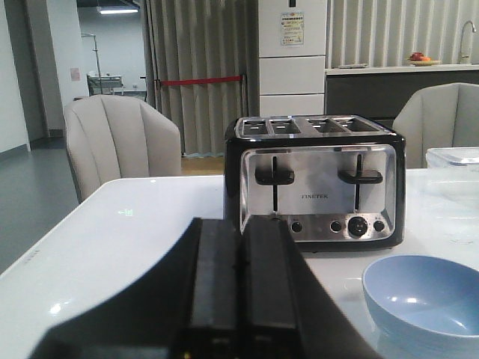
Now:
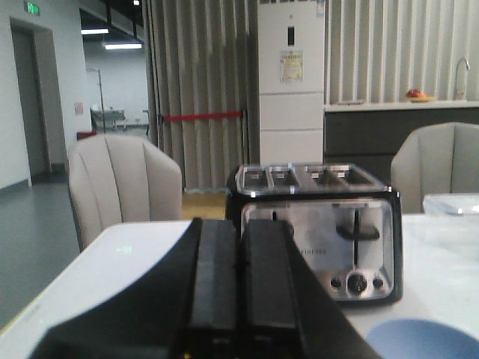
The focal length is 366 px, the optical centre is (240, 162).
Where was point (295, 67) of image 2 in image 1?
[296, 30]
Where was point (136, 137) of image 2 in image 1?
[133, 98]
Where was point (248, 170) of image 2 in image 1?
[248, 121]
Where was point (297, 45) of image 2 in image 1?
[298, 7]
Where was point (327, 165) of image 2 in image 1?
[329, 117]
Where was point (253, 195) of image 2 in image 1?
[253, 139]
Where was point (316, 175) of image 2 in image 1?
[318, 125]
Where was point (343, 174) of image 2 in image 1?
[345, 123]
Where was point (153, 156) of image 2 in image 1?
[151, 116]
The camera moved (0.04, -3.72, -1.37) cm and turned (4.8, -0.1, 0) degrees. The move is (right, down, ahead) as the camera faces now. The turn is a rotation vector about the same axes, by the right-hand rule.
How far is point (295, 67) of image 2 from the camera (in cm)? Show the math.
Match in image 1: (296, 30)
Lens distortion: small
Corrected for the turn = (296, 30) rotated by (-4.8, 0.1, 0) degrees = (295, 64)
Disparity in y = 64 - 67 = -3 px, too small to triangulate
Estimated depth ≈ 331.7 cm
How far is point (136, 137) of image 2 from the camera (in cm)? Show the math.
Match in image 1: (133, 98)
Lens distortion: small
Corrected for the turn = (133, 98) rotated by (-4.8, 0.1, 0) degrees = (135, 129)
Disparity in y = 129 - 137 = -8 px, too small to triangulate
Estimated depth ≈ 170.9 cm
